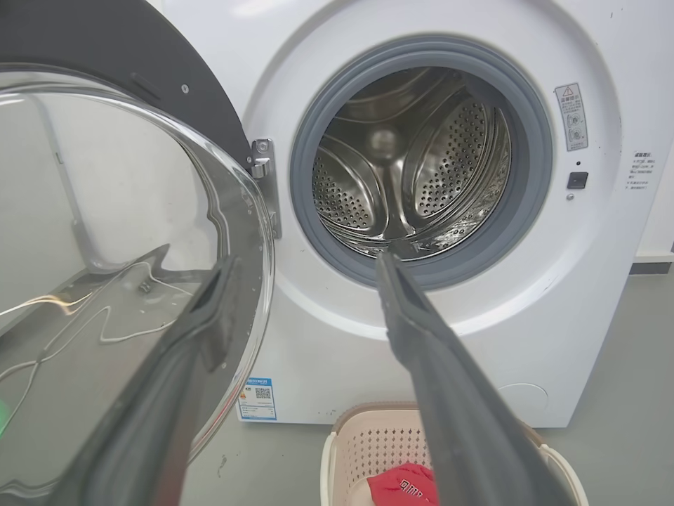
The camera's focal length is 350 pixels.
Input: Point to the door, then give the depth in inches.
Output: <44, 43>, 7.8 inches
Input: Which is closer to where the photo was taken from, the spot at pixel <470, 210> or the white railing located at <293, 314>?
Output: can't see any white railing
